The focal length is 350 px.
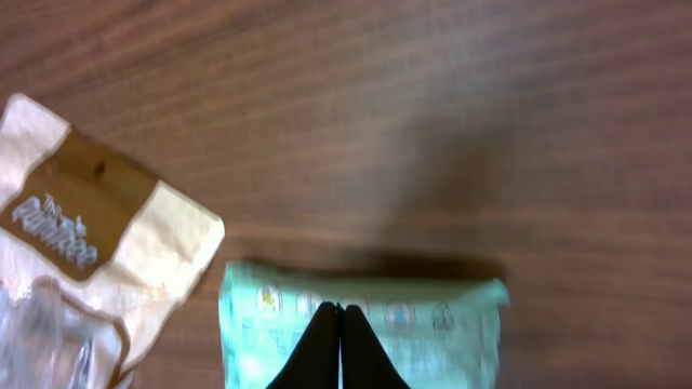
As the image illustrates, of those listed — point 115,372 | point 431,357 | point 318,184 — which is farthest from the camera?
point 115,372

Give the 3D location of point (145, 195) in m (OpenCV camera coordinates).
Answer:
(-0.105, 0.001, 0.185)

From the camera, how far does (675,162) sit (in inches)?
5.12

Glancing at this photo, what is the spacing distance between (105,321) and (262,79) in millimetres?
153

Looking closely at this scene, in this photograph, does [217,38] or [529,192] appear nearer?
[529,192]

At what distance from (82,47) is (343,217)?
172mm

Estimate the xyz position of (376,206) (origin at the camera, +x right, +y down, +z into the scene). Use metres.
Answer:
(0.016, 0.006, 0.162)

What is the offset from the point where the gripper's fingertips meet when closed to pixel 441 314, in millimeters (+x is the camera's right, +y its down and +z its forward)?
(39, 14, 44)

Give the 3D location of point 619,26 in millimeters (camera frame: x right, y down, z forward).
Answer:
(102, -61, 128)

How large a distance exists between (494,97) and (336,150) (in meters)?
0.071

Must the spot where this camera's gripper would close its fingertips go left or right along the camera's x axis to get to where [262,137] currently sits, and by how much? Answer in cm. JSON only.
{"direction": "left", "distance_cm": 3.9}

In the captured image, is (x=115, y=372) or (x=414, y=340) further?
(x=115, y=372)

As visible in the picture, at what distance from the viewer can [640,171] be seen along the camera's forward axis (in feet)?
0.437

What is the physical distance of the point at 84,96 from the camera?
196 millimetres

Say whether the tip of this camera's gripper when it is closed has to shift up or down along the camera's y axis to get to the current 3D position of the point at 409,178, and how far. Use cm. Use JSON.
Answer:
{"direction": "up", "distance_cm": 4.1}

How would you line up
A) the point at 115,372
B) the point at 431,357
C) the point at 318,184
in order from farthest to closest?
the point at 115,372, the point at 318,184, the point at 431,357

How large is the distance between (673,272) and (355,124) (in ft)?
0.459

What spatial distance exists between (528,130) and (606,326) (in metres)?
0.089

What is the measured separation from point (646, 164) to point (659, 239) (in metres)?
0.030

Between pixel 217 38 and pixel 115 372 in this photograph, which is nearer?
pixel 217 38

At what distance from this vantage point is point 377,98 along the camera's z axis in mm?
155

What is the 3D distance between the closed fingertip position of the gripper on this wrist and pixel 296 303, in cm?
6.0

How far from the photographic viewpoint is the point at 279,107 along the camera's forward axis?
6.57 inches

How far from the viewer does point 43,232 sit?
0.184 metres

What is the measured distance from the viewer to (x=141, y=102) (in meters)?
0.187

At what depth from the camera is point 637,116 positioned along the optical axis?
13.1 centimetres

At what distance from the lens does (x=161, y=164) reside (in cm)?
18.9
